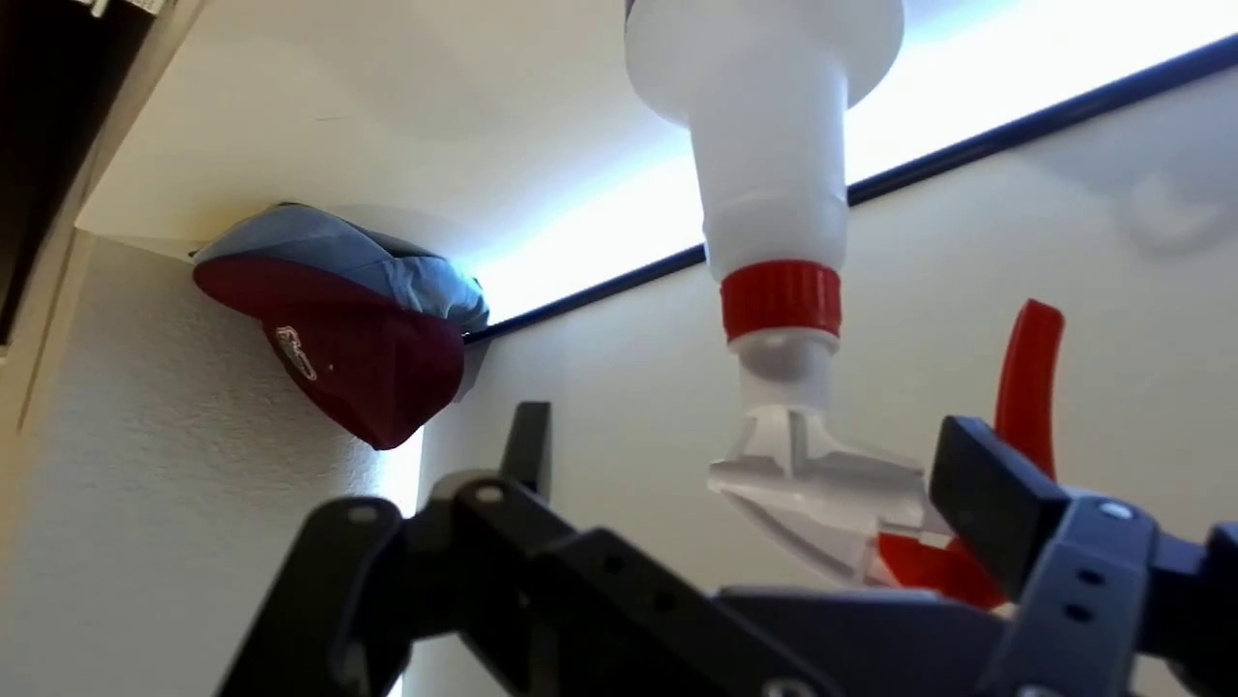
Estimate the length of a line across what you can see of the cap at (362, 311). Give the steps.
True size ≈ 25.3 cm
Endpoints: (264, 213), (450, 399)
Size in pixels = √((450 - 264)² + (399 - 213)²) = 263 px
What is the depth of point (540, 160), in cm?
56.4
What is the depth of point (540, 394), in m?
0.714
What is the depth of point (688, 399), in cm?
57.2
